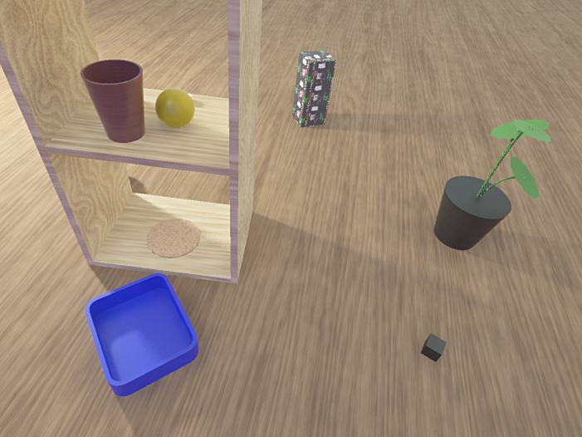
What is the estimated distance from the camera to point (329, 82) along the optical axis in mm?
1016

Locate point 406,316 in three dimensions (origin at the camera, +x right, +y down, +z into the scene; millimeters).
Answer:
(205, 173, 680)

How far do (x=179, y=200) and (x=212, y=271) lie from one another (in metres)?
0.205

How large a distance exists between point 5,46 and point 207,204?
0.455m

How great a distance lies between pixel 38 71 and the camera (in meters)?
0.464

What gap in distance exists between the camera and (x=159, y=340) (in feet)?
1.952

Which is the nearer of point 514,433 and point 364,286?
point 514,433

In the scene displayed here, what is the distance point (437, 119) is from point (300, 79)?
1.571ft

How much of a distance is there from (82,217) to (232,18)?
431mm

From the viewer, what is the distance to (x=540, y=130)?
1.902 feet

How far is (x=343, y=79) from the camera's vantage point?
1.344 metres

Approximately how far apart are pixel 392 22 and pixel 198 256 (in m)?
1.703

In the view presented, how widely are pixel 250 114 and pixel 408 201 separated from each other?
0.501 m

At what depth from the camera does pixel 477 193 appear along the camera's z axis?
29.80 inches

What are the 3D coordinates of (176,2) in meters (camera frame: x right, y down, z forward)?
(-0.552, -1.037, 1.765)

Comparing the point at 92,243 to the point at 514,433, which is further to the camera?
the point at 92,243

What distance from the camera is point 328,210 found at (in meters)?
0.852

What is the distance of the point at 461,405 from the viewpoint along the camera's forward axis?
0.581 metres

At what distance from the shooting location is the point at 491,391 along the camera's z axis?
23.69 inches

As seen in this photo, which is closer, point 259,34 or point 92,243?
point 259,34

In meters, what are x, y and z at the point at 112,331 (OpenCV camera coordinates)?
(-0.286, 0.180, 0.596)
